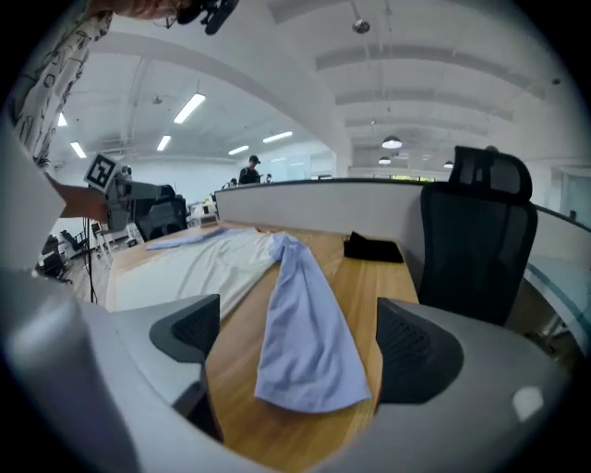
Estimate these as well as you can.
Question: If I'm looking through this camera, how far away is point (411, 182)? Use a full sentence.
Answer: Seen from the camera, point (411, 182) lies at a depth of 17.3 inches.

Question: Which is closest to the camera between point (261, 125) and point (410, 289)? Use a full sentence.
Answer: When point (261, 125) and point (410, 289) are compared by distance to the camera, the closer is point (410, 289).

Question: What's the z-distance of point (321, 332) from the camera? Use a full sentence.
Answer: The distance from the camera to point (321, 332) comes out to 7.4 inches.

Question: What depth would a depth sensor at the camera report for point (260, 337)? Use a full sentence.
Answer: As far as I can tell, point (260, 337) is 7.1 inches from the camera.

Question: quick check: point (343, 239) or point (310, 173) closer to cam? Use a full sentence.
Answer: Weighing point (343, 239) against point (310, 173) for camera distance, the nearer is point (343, 239).

Question: Find the distance between point (260, 337) and point (411, 182). Use a full sentence.
Answer: The vector from point (260, 337) to point (411, 182) has a length of 26.3 inches.

Question: What's the 3D distance point (310, 173) to point (321, 332)? Tell me briefly.
Answer: Going straight from point (310, 173) to point (321, 332) covers 219.8 inches.

